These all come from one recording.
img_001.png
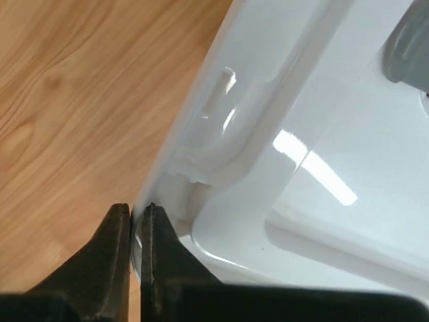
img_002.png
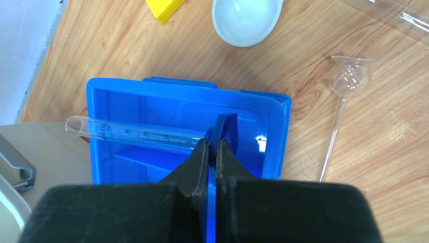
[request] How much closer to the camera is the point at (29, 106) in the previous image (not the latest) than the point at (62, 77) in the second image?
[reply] 14.4 centimetres
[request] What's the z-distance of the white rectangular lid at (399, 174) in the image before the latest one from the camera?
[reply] Roughly 19.0 centimetres
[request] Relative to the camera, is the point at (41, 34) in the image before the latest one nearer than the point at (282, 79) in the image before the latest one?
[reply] No
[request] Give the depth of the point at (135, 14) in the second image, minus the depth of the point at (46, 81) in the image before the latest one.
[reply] 6.0 centimetres
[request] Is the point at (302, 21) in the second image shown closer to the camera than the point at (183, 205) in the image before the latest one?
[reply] No
